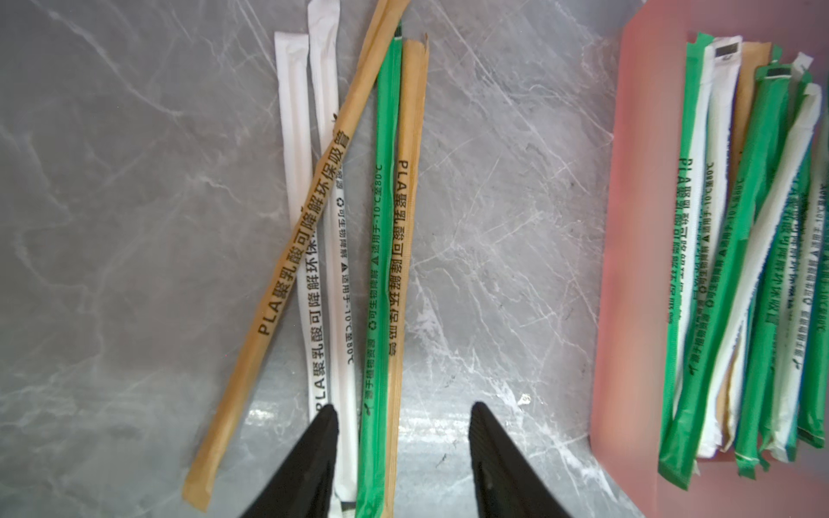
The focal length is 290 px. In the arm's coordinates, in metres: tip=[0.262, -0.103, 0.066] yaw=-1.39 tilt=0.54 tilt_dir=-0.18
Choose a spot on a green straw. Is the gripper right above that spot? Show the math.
Green straw: at (375, 378)
Spot straight below the gripper: (388, 370)
Gap right in the image ≈ -0.006 m
Gap up in the image ≈ -0.003 m
Image right, in the arm's axes = (cos(yaw), sin(yaw)) = (cos(-1.39), sin(-1.39)) = (0.180, -0.984)
Image up, in the arm's axes = (-sin(yaw), cos(yaw)) = (0.984, 0.180)
Move = gap right · image right + gap up · image up = -0.006 · (0.180, -0.984) + (-0.003) · (0.984, 0.180) = (-0.004, 0.005) m
Target = tip + move = (0.262, -0.103) + (-0.004, 0.005) = (0.258, -0.098) m
Length of the move = √((-0.004)² + 0.005²) = 0.006 m
Lined up (within 0.02 m)? 0.006 < 0.02, so yes
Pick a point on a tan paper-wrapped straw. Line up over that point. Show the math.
Tan paper-wrapped straw: at (197, 491)
Spot straight below the gripper: (388, 370)
Gap right in the image ≈ -0.081 m
Gap up in the image ≈ -0.042 m
Image right, in the arm's axes = (cos(yaw), sin(yaw)) = (cos(-1.39), sin(-1.39)) = (0.180, -0.984)
Image up, in the arm's axes = (-sin(yaw), cos(yaw)) = (0.984, 0.180)
Move = gap right · image right + gap up · image up = -0.081 · (0.180, -0.984) + (-0.042) · (0.984, 0.180) = (-0.056, 0.072) m
Target = tip + move = (0.262, -0.103) + (-0.056, 0.072) = (0.206, -0.031) m
Length of the move = √((-0.056)² + 0.072²) = 0.091 m
Lined up already (within 0.02 m)? 0.091 ≥ 0.02, so no
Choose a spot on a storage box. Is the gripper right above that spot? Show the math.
Storage box: at (646, 108)
Spot straight below the gripper: (388, 370)
Gap right in the image ≈ 0.134 m
Gap up in the image ≈ 0.125 m
Image right, in the arm's axes = (cos(yaw), sin(yaw)) = (cos(-1.39), sin(-1.39)) = (0.180, -0.984)
Image up, in the arm's axes = (-sin(yaw), cos(yaw)) = (0.984, 0.180)
Move = gap right · image right + gap up · image up = 0.134 · (0.180, -0.984) + 0.125 · (0.984, 0.180) = (0.147, -0.109) m
Target = tip + move = (0.262, -0.103) + (0.147, -0.109) = (0.409, -0.212) m
Length of the move = √(0.147² + (-0.109)²) = 0.183 m
Lined up (within 0.02 m)? 0.183 ≥ 0.02, so no
